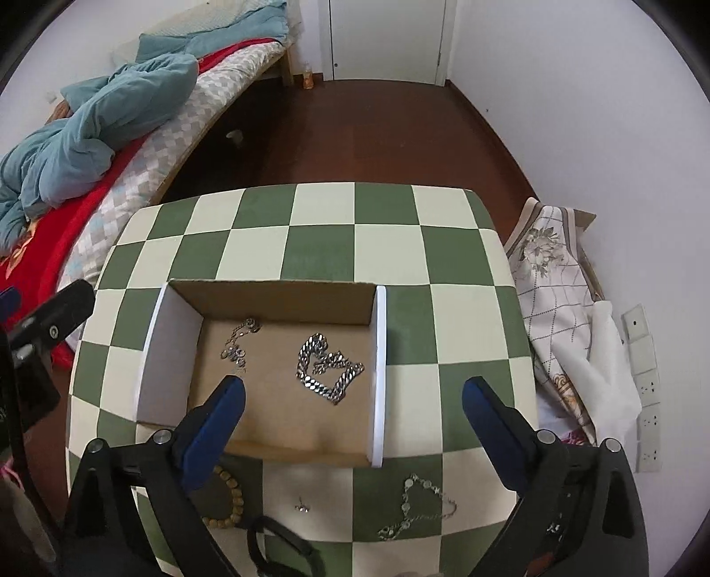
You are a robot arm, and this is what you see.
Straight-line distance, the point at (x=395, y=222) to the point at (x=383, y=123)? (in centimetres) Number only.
128.4
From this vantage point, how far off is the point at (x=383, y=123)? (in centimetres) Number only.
124.5
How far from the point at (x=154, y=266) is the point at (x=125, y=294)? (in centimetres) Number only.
5.9
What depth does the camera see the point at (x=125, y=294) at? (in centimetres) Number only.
27.0
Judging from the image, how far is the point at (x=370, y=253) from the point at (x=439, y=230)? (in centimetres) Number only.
9.0
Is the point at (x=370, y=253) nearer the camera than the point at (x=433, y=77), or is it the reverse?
point at (x=370, y=253)
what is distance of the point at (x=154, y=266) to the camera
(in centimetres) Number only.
28.8
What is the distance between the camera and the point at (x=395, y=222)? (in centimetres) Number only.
30.8
